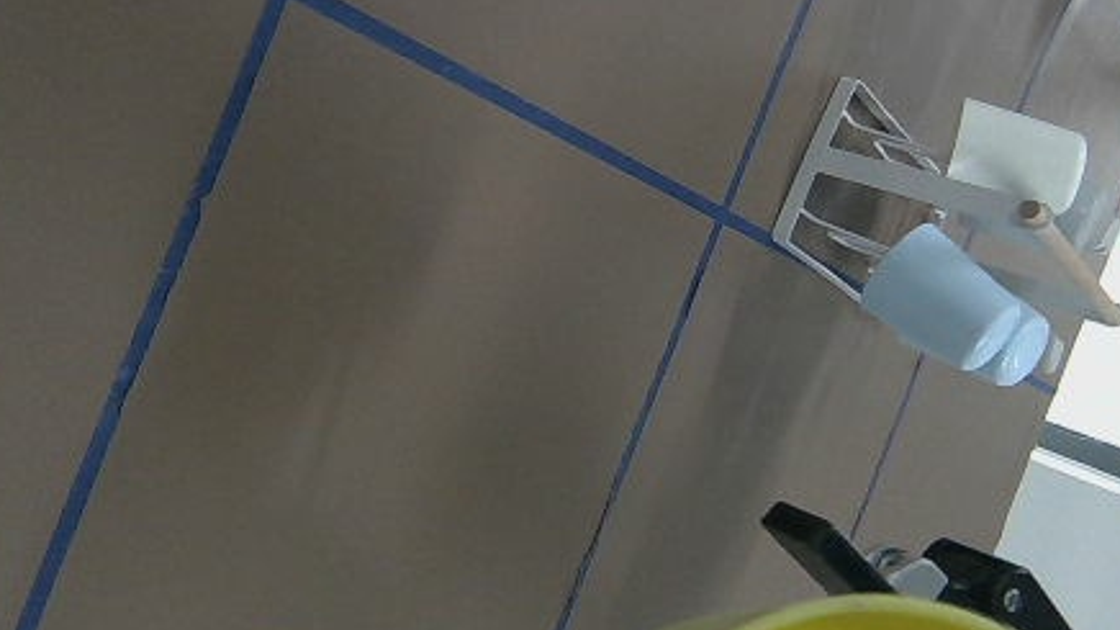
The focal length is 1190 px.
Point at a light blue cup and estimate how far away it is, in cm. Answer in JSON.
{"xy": [928, 291], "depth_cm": 79.5}
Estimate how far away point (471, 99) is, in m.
0.62
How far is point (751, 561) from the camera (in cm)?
98.6
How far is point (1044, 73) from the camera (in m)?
1.13
